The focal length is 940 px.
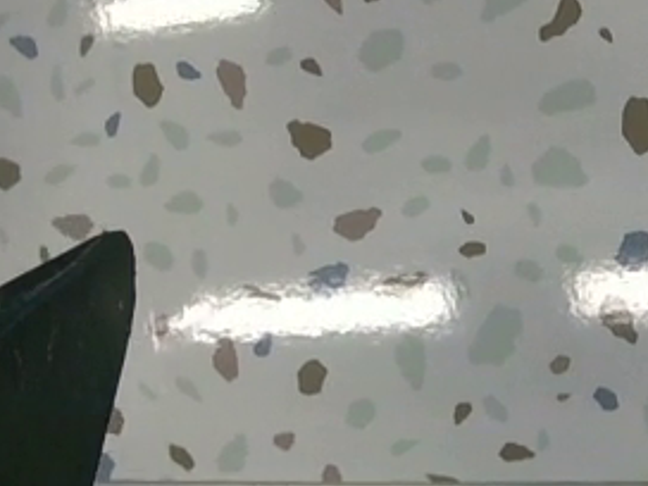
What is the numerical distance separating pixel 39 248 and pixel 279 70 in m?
0.144

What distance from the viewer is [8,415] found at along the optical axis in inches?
4.27

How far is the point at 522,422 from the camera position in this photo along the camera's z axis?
357 mm

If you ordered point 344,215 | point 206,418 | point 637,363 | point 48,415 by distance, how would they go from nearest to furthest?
point 48,415 < point 637,363 < point 344,215 < point 206,418

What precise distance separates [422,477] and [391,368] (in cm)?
4.5

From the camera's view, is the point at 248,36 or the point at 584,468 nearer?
the point at 584,468

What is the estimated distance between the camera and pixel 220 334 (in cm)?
40.4

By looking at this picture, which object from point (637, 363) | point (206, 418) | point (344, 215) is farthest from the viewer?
point (206, 418)

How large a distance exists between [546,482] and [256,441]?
122 mm

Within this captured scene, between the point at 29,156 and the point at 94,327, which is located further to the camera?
the point at 29,156

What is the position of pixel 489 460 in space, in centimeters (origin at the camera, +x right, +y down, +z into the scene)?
(6.4, 8.3, 36.5)

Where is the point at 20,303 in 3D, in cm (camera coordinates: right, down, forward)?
(-3.5, 0.7, 11.5)

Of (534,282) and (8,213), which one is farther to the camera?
(8,213)

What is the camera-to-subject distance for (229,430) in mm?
410

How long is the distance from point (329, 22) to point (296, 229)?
0.084 m

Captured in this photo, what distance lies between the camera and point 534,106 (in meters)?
0.335

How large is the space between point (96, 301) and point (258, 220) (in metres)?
0.252

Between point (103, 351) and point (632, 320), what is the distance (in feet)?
0.794

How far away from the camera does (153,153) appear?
401 mm

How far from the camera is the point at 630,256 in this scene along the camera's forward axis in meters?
0.331

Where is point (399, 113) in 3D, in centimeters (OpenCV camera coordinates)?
(2.9, -5.0, 35.5)

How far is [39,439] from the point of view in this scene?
0.385 feet

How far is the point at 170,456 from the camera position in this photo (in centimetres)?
42.5
